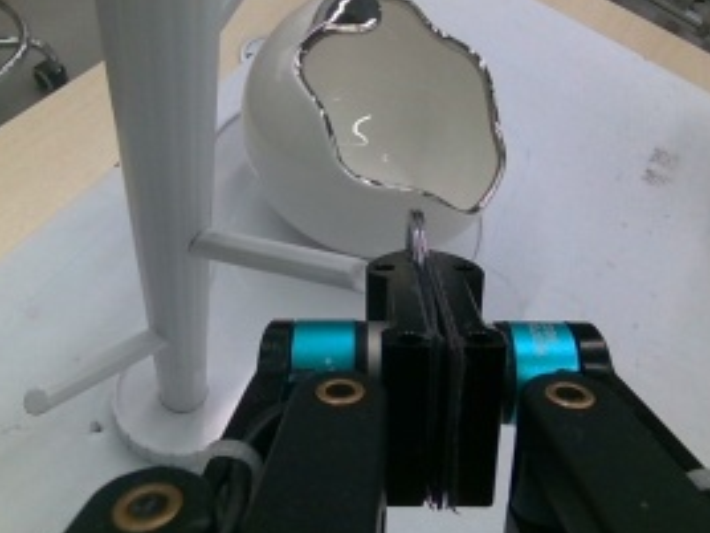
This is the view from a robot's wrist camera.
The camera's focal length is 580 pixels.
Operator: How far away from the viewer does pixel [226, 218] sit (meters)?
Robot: About 0.305 m.
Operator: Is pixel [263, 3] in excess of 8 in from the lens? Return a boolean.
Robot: True
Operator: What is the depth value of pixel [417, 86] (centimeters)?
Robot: Approximately 32.1 cm.
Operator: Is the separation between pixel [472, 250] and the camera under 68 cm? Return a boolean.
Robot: True
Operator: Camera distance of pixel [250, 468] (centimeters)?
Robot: Looks like 6.6 cm.
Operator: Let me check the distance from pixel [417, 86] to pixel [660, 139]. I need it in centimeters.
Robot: That's roughly 25.6 cm.
